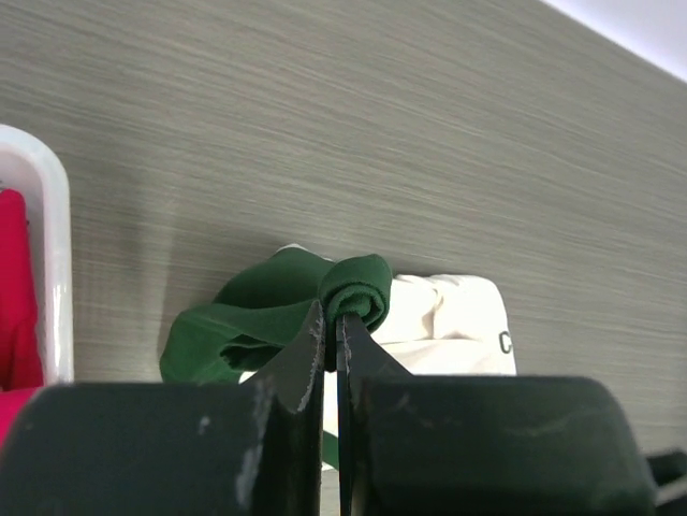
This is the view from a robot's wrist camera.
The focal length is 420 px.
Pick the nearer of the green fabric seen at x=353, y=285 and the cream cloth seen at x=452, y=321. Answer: The green fabric.
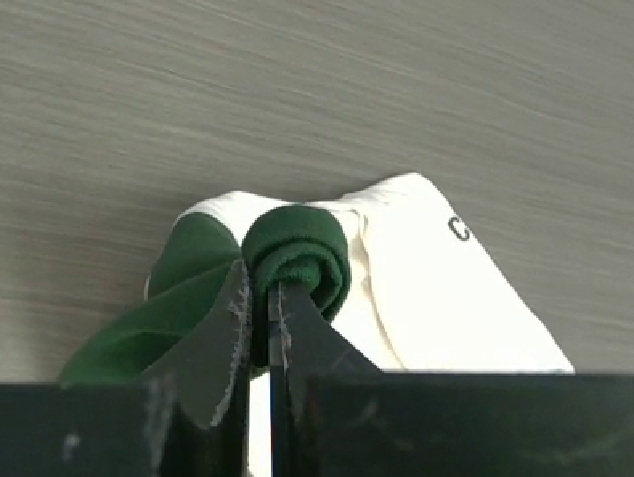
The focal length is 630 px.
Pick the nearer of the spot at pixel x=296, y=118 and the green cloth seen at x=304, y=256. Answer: The green cloth seen at x=304, y=256.
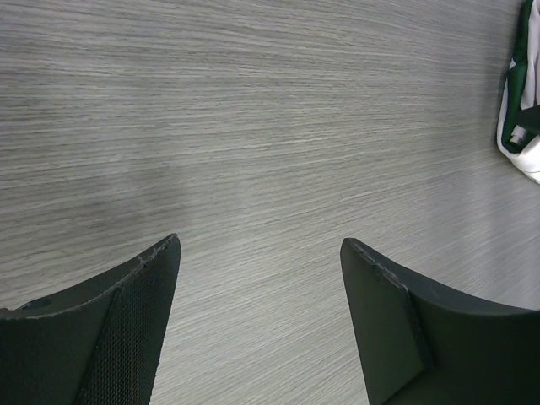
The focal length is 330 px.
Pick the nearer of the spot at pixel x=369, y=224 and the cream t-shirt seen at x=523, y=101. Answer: The spot at pixel x=369, y=224.
